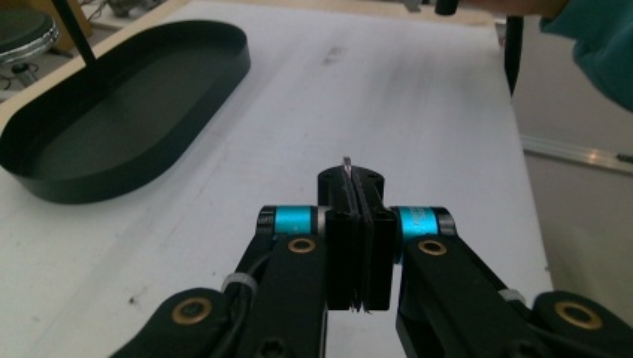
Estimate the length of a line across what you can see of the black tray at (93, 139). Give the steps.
True size ≈ 27.6 cm
Edges: (23, 184), (245, 42)
Size in the image = √((245 - 23)² + (184 - 42)²) = 264 px
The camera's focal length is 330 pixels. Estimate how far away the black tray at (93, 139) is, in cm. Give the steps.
Distance = focal length · true size / size in the image = 330 · 27.6 / 264 = 34.5 cm
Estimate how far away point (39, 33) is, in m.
0.94
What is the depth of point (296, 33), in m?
0.47
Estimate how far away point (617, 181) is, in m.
1.13
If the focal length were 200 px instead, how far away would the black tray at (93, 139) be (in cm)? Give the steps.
Distance = focal length · true size / size in the image = 200 · 27.6 / 264 = 20.9 cm
